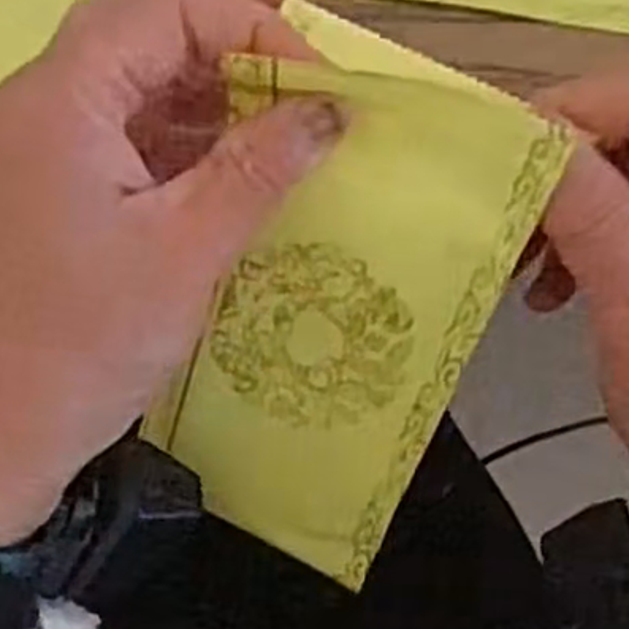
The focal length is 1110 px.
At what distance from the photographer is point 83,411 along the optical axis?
256mm

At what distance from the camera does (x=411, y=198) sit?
0.287 m

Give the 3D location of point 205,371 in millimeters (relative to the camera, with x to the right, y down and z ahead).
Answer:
(-33, 18, 331)

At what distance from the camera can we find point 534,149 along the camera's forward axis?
10.64 inches

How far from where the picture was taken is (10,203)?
258mm

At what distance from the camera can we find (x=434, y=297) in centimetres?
29.7

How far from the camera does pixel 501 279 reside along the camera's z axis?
0.289m

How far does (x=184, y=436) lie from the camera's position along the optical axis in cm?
34.2

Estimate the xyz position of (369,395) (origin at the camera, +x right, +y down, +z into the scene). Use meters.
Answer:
(0.016, 0.024, 0.318)

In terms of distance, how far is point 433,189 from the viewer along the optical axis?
28.4cm

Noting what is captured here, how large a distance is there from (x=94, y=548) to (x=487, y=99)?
158mm

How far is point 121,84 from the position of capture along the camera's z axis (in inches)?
10.27

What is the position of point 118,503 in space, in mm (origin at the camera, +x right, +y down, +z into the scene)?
(-55, 52, 302)
